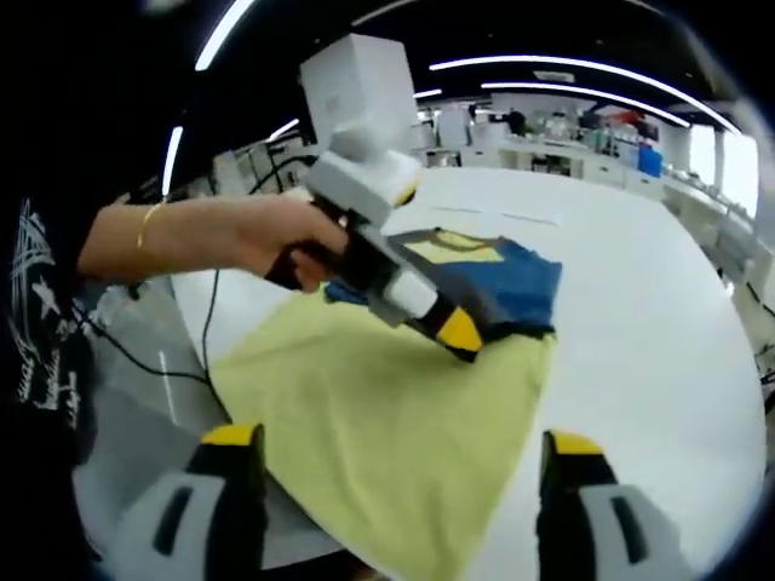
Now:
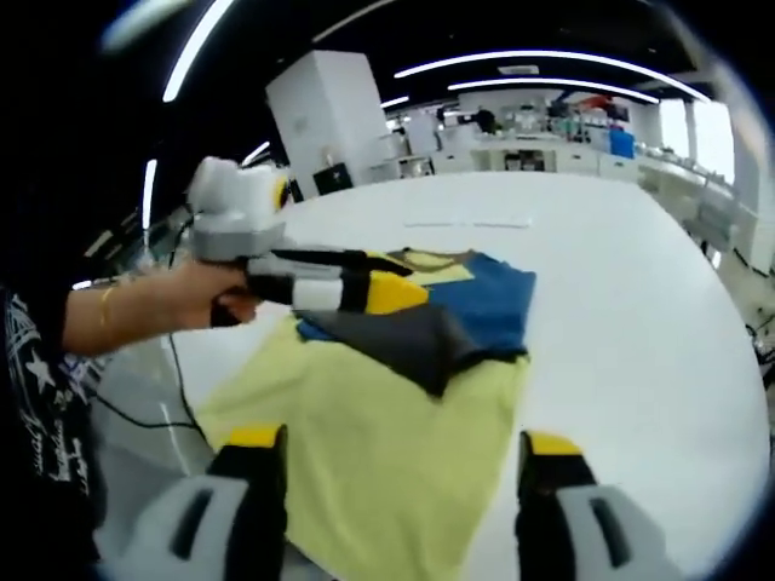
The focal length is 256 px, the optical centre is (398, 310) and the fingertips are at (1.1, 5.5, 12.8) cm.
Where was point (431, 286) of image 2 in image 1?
[462, 263]
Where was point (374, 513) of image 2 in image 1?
[392, 479]
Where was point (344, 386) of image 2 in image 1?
[370, 346]
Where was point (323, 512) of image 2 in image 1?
[340, 474]
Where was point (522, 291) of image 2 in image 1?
[550, 278]
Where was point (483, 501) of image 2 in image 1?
[507, 472]
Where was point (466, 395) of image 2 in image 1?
[495, 364]
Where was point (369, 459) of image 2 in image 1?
[392, 420]
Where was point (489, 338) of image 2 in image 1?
[519, 313]
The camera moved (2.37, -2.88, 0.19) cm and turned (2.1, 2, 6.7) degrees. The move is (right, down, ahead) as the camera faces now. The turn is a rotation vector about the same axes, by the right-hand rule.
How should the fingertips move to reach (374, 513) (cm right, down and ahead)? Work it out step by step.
In image 1: (392, 479)
Lens distortion: too large to triangulate
Estimated depth ≈ 14.9 cm
Right of the camera ≈ -1.8 cm
Down from the camera ≈ 15.5 cm
Offset = (right, down, depth) - fingertips = (-1.8, 15.5, 14.9) - (1.1, 5.5, 12.8) = (-2.9, 10.0, 2.1) cm
Would the fingertips close on that exact spot? no
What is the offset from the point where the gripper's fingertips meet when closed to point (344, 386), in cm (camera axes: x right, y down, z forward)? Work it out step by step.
In image 1: (370, 346)
Lens distortion: too large to triangulate
Estimated depth ≈ 25.8 cm
Right of the camera ≈ -5.7 cm
Down from the camera ≈ 8.0 cm
Offset = (right, down, depth) - fingertips = (-5.7, 8.0, 25.8) - (1.1, 5.5, 12.8) = (-6.8, 2.5, 13.0) cm
Would the fingertips close on that exact spot? no
